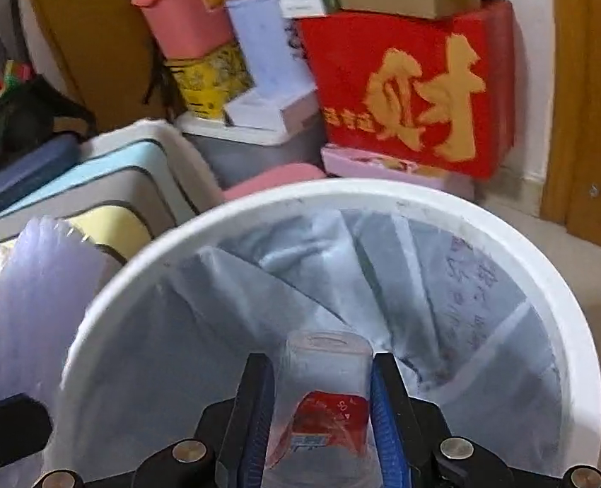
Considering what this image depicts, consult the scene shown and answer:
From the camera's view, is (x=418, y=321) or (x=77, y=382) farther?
(x=418, y=321)

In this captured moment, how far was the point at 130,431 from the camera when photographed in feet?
0.643

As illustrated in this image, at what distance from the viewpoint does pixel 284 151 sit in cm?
94.1

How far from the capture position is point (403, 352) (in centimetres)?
28.6

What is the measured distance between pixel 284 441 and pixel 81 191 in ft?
1.042

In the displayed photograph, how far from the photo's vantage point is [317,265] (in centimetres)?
26.3

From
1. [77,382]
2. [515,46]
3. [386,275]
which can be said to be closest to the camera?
[77,382]

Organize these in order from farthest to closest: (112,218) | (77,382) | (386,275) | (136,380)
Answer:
(112,218), (386,275), (136,380), (77,382)

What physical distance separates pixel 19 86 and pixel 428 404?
930 millimetres

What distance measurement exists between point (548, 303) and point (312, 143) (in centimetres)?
86.7

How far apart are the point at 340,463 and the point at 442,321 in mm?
159

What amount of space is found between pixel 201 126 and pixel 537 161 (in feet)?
2.639

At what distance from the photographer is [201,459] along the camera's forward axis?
72mm

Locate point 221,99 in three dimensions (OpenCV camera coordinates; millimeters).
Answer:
(-196, -358, 1027)

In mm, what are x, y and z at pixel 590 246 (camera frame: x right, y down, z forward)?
(604, 0, 764)

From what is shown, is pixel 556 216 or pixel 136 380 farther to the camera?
pixel 556 216

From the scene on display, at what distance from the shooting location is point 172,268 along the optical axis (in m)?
0.238

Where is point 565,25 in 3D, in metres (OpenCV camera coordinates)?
(0.431, -0.366, 0.555)

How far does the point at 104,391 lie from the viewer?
0.641ft

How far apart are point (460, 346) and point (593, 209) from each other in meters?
0.697

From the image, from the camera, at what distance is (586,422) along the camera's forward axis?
0.356 ft

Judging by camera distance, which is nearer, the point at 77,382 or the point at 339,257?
the point at 77,382

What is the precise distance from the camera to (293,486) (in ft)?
0.341
